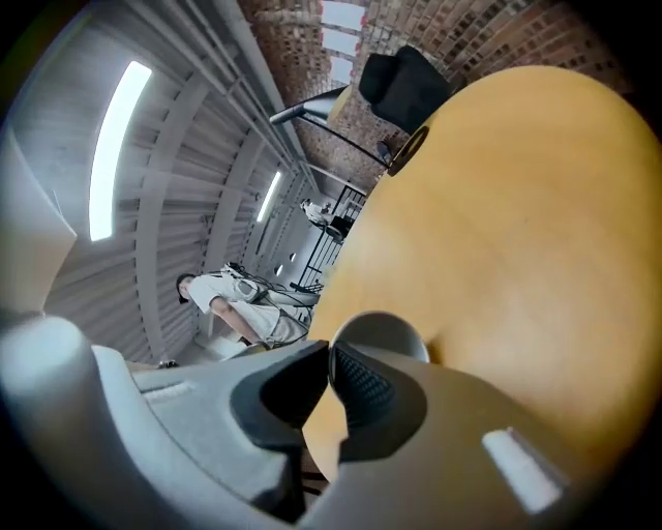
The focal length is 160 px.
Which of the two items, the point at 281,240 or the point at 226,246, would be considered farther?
the point at 281,240

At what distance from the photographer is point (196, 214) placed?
2162mm

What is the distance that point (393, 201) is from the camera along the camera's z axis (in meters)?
0.401

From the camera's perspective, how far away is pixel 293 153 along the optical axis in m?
3.810

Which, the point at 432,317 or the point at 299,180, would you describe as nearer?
the point at 432,317

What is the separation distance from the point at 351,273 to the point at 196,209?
3066 mm

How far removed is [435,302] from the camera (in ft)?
0.453

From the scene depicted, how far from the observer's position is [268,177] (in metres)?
3.670

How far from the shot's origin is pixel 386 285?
9.93 inches

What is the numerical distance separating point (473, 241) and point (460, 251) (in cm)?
1.6

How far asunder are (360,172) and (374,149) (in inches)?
49.57

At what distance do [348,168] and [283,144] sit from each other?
64.40 inches

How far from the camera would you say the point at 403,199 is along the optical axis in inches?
13.16

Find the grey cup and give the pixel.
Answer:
(379, 333)

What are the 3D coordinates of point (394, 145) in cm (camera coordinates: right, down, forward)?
(87.5, -165.4, 178.6)

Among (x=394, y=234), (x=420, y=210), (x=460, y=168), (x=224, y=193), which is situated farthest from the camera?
(x=224, y=193)

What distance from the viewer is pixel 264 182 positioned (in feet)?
11.869

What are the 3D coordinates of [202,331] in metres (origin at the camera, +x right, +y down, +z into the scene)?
(-3.573, 1.879, 3.347)
